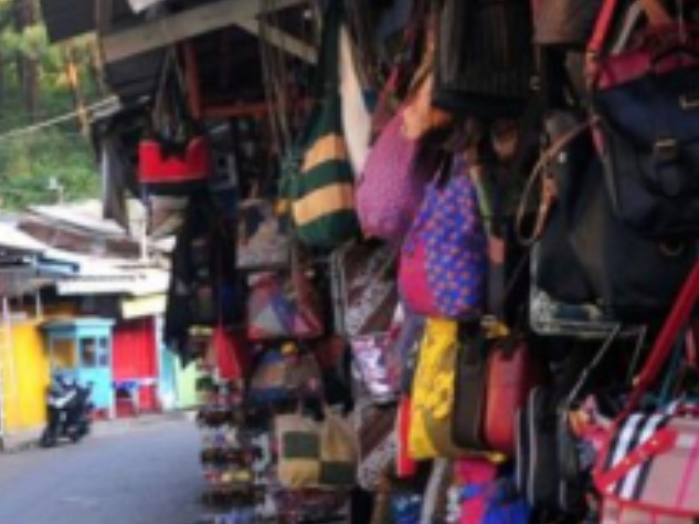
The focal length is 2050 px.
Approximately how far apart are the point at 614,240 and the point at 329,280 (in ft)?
20.6

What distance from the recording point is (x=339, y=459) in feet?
36.2

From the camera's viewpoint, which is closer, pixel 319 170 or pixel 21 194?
pixel 319 170

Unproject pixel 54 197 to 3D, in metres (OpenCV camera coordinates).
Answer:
(-7.16, -1.58, 49.71)

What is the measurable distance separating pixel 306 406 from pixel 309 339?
1.36ft

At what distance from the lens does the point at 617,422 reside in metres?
4.79

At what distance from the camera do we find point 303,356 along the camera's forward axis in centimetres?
1143

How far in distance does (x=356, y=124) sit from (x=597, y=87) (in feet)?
12.1

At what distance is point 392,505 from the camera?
8.33 m

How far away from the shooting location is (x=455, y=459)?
704 centimetres

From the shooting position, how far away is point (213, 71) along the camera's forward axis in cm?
1333

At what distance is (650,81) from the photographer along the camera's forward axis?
15.0ft

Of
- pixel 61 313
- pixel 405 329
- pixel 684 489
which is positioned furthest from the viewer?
pixel 61 313

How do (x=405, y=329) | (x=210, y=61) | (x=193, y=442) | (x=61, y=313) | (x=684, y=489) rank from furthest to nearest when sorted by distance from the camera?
1. (x=61, y=313)
2. (x=193, y=442)
3. (x=210, y=61)
4. (x=405, y=329)
5. (x=684, y=489)

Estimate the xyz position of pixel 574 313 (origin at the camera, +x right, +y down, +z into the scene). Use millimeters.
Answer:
(608, 140, 5748)

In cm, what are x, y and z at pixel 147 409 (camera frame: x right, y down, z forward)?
(-445, 327, 4532)

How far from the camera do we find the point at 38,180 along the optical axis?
167 ft

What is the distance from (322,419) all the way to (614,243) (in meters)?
6.52

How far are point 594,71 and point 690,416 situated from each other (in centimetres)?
81

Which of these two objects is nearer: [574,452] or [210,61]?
[574,452]

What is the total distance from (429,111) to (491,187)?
452mm

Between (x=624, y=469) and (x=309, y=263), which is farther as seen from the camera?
(x=309, y=263)

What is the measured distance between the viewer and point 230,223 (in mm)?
14316
